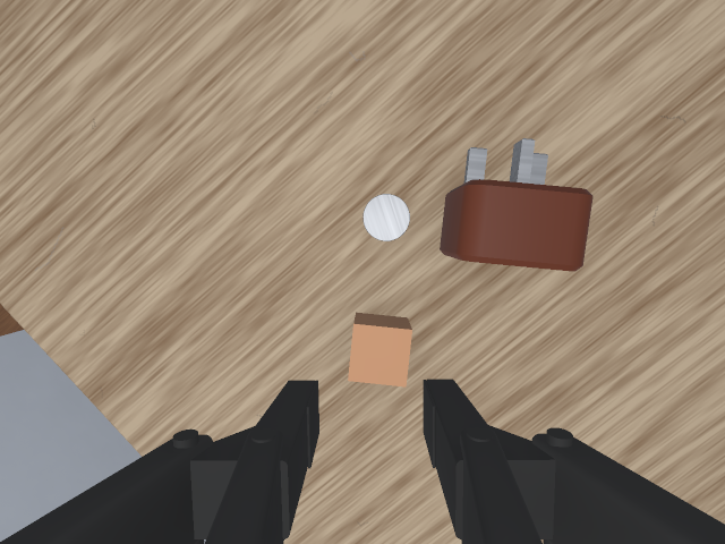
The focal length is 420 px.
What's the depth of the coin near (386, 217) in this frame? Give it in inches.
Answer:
6.6
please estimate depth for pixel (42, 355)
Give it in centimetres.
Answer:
58.8
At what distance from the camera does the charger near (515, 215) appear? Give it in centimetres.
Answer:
12.3
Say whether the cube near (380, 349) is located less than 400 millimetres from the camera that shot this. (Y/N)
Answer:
Y
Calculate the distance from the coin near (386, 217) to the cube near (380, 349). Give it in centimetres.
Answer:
5.3
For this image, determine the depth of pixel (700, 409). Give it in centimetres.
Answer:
17.3
